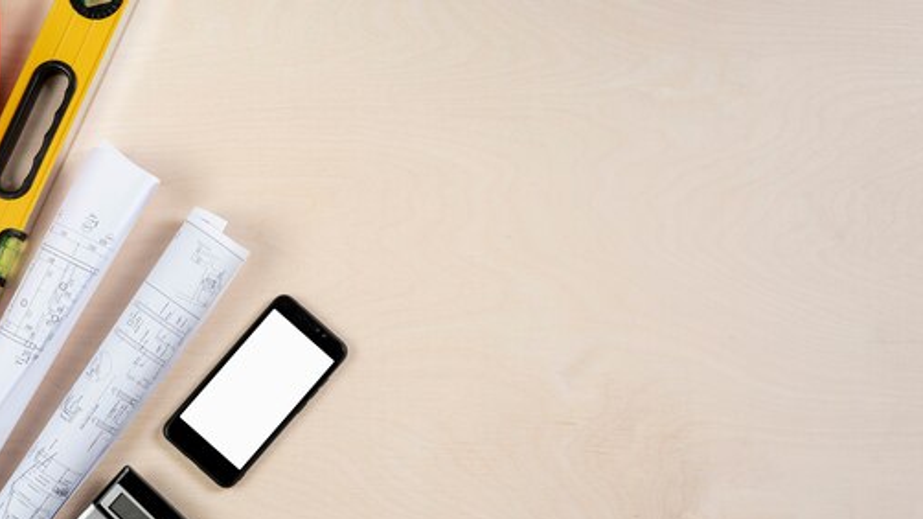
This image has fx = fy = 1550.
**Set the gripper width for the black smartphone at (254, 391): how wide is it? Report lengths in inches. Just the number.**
2.8

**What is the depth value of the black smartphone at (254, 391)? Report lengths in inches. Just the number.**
48.3

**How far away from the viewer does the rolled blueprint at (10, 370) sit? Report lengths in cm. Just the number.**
119.5

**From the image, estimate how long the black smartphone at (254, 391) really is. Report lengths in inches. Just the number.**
5.8

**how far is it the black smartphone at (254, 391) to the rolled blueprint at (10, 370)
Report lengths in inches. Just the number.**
7.5

